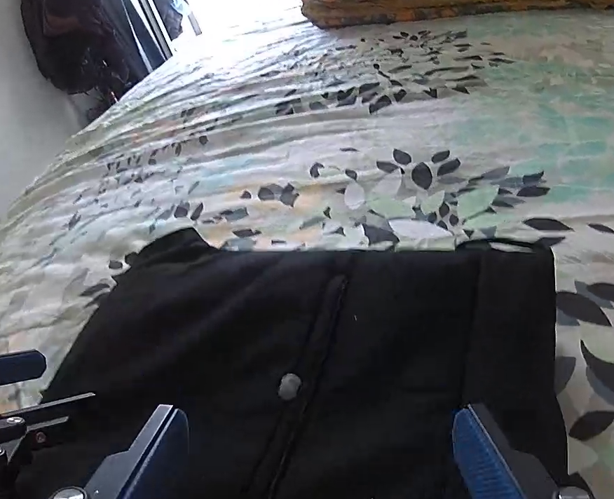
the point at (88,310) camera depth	37 cm
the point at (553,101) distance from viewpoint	47 cm
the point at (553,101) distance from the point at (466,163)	21 cm
